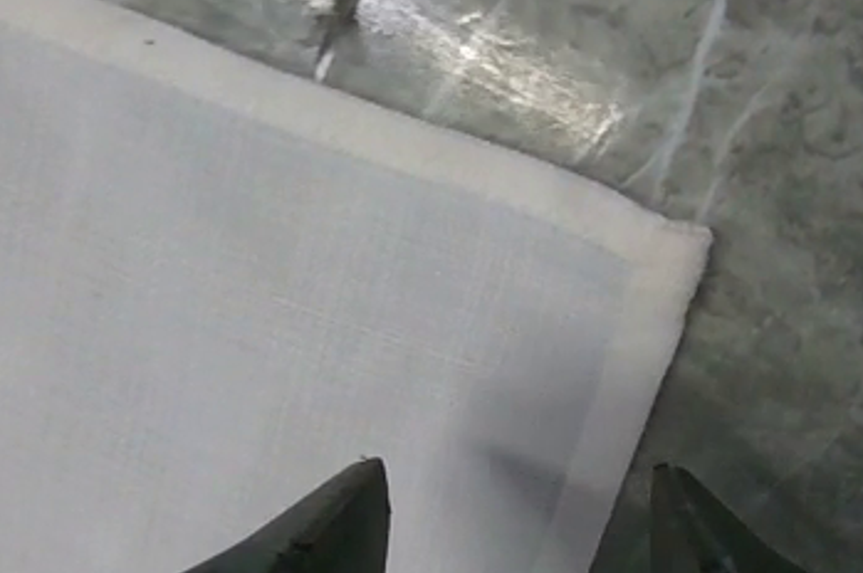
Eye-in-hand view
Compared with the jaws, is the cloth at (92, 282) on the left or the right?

The answer is left.

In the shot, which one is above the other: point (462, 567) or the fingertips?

The fingertips appear above point (462, 567) in the shot.

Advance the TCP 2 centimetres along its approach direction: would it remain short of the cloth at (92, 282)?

yes

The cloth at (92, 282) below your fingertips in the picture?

No.

